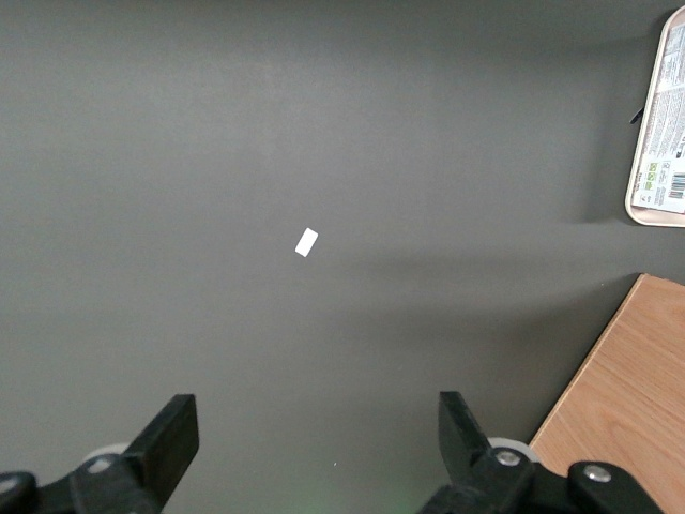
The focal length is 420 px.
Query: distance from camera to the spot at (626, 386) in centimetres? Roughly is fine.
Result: Approx. 53 centimetres
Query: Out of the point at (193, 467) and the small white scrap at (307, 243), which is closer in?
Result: The small white scrap at (307, 243)
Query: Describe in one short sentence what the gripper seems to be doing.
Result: The open gripper seems to be reaching toward a small white piece, perhaps to pick it up.
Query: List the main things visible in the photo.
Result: small white piece, wooden board or panel, pale pink-edged item with a printed label, black gripper fingers, grey surface
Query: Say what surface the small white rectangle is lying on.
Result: a plain grey surface
